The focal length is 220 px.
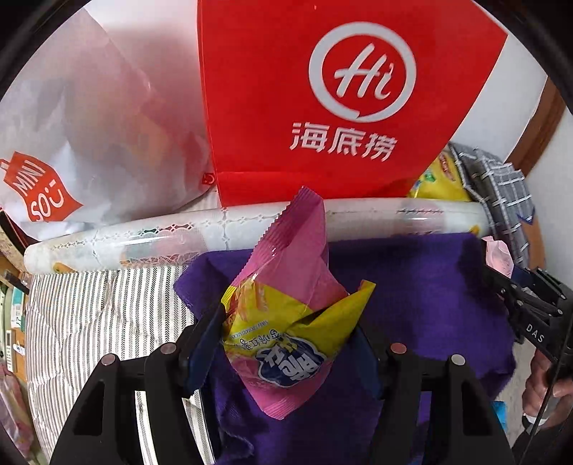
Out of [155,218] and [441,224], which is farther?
[441,224]

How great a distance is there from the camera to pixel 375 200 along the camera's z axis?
0.19m

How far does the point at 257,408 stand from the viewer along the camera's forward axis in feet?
0.44

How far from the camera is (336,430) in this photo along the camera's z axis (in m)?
0.13

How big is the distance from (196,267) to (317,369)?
0.11 metres

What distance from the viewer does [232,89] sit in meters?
0.12

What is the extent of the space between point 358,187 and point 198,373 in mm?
211

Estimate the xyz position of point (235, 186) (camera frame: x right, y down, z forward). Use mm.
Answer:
(-45, -59, 200)

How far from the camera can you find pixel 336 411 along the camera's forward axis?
137 mm

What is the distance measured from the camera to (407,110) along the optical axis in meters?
0.13

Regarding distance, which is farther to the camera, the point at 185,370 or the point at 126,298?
the point at 126,298

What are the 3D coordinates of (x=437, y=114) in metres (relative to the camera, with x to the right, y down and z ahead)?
(0.136, -0.118, 0.130)

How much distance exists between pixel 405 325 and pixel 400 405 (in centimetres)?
16.0

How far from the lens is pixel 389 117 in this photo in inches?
5.55

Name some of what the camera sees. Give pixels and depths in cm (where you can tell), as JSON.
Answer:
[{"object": "red paper bag", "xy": [322, 107], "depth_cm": 13.7}, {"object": "white plastic bag", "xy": [90, 125]}, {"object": "long white roll", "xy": [179, 233], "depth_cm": 15.3}, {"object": "purple cloth", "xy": [412, 286], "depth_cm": 19.6}, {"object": "striped bed", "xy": [90, 315]}]

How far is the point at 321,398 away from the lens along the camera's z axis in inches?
5.60

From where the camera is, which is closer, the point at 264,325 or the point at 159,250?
the point at 264,325

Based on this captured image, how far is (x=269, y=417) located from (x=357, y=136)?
0.23 metres
